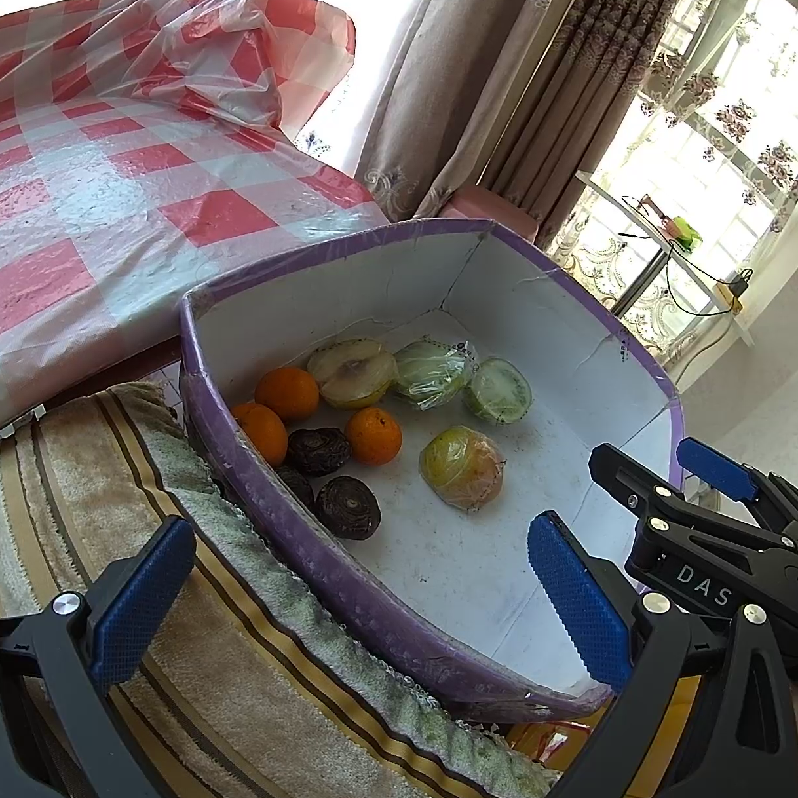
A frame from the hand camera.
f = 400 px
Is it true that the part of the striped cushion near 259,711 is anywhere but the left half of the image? no
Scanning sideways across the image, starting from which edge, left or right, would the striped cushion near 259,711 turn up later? right
